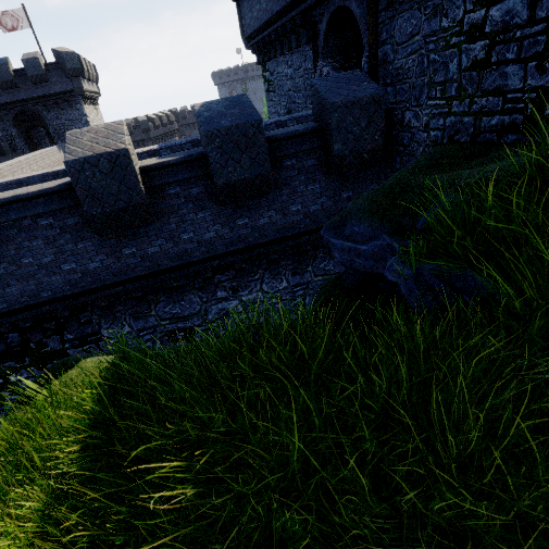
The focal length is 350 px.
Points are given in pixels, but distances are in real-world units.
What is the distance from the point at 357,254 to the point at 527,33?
4242mm

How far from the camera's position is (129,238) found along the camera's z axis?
28.3ft

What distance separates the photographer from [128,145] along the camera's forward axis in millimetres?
7532

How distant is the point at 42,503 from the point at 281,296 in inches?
342

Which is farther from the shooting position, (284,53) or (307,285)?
(284,53)

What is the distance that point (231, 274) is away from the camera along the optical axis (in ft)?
34.1

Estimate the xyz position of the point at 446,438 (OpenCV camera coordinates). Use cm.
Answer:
(121, 117, 248)

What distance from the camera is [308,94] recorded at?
14075 mm

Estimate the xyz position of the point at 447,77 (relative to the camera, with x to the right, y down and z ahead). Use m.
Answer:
(3.45, -3.94, 7.44)

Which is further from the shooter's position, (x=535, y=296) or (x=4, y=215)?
(x=4, y=215)

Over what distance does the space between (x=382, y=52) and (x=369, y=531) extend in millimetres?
10250

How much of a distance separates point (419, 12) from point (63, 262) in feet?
31.9

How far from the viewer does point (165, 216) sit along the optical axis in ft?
28.4

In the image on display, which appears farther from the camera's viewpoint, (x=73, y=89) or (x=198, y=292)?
(x=73, y=89)

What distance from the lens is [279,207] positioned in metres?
9.45

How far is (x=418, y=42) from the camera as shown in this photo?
26.1 ft

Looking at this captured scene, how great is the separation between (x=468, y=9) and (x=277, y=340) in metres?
7.24

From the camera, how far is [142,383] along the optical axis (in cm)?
322

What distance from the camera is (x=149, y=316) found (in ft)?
33.4

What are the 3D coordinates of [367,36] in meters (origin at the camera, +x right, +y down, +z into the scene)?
(2.32, -5.95, 9.21)

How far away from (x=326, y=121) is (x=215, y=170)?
2975 millimetres

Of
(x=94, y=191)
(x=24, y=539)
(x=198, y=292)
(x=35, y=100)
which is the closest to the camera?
(x=24, y=539)

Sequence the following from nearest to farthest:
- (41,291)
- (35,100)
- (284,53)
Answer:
1. (41,291)
2. (284,53)
3. (35,100)
